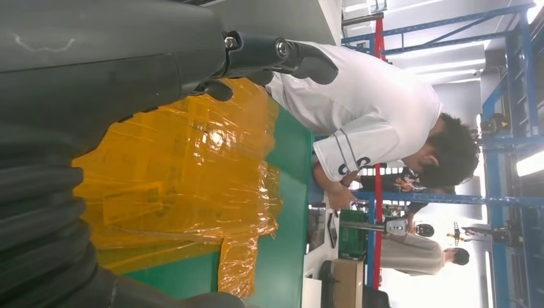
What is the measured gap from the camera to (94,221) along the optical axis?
10.18 inches

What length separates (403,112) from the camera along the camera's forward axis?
2.647 ft
